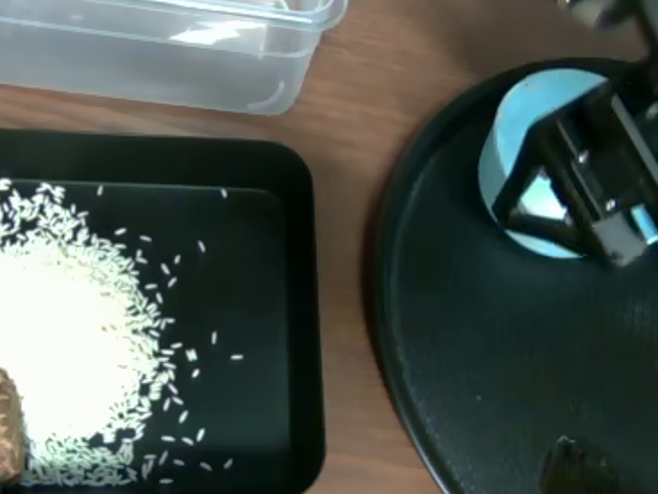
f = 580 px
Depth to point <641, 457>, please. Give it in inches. Approx. 13.5 inches
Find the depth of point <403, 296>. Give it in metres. Approx. 0.346 metres
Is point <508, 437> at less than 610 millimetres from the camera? Yes
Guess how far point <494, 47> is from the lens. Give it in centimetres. Approx. 43.8 centimetres
